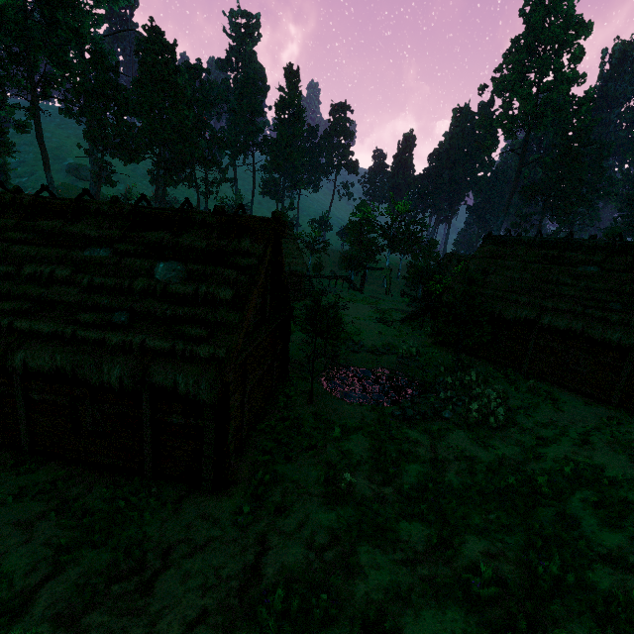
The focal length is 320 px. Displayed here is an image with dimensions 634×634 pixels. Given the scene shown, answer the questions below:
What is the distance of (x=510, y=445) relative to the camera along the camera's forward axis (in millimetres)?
12562

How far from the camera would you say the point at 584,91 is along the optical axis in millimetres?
55781

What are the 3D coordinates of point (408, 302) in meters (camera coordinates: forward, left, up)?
(37.59, -10.87, 1.70)

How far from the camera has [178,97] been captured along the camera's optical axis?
1823 inches

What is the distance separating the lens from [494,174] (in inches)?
2913

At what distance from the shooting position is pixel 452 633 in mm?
5254

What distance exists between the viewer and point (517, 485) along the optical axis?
950 cm

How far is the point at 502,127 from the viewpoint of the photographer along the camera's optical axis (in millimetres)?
57500

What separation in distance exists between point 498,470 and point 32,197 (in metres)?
19.2

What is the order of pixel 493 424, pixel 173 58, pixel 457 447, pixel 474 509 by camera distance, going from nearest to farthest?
pixel 474 509 < pixel 457 447 < pixel 493 424 < pixel 173 58

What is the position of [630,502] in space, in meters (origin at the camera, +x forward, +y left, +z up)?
(7.84, -7.75, -4.59)

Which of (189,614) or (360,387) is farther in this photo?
(360,387)

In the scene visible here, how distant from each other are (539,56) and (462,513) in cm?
8545

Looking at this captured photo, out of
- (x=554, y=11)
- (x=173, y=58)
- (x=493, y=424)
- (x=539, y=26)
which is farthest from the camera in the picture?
(x=554, y=11)

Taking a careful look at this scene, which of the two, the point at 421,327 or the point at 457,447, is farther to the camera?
the point at 421,327

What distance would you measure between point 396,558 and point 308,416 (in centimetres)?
702

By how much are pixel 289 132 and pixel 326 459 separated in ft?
235

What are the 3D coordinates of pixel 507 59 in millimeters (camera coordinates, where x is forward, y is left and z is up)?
(58219, -35022, 47212)

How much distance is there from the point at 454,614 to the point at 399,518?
97.8 inches

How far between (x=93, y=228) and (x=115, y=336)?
4.81 meters

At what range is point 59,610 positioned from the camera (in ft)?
19.4

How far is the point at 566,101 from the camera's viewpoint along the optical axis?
5847cm

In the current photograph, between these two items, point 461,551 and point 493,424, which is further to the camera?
point 493,424
